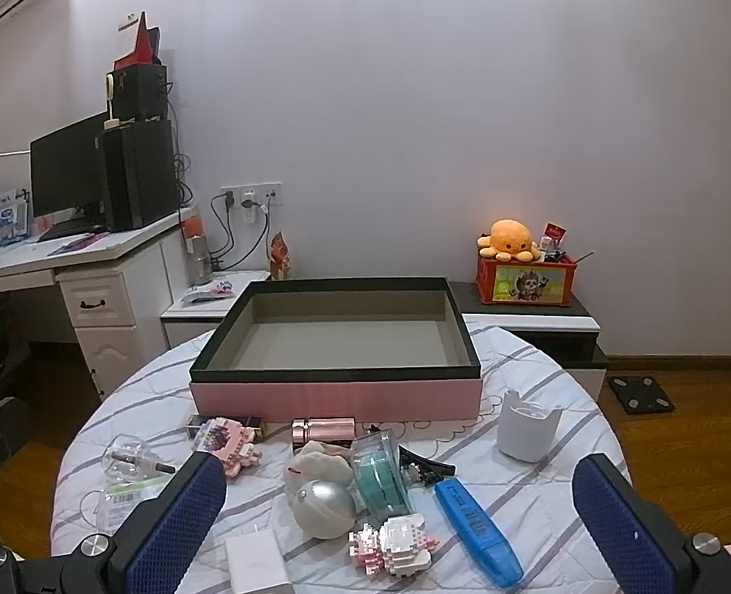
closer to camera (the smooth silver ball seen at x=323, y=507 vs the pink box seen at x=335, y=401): smooth silver ball
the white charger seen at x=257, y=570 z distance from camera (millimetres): 217
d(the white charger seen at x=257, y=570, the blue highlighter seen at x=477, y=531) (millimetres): 151
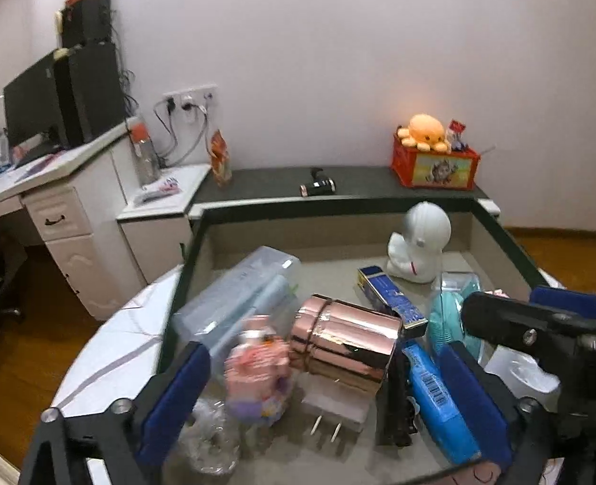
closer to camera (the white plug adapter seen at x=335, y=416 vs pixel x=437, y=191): white plug adapter seen at x=335, y=416
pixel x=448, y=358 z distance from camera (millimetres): 94
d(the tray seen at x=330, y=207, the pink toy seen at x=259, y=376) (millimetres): 176
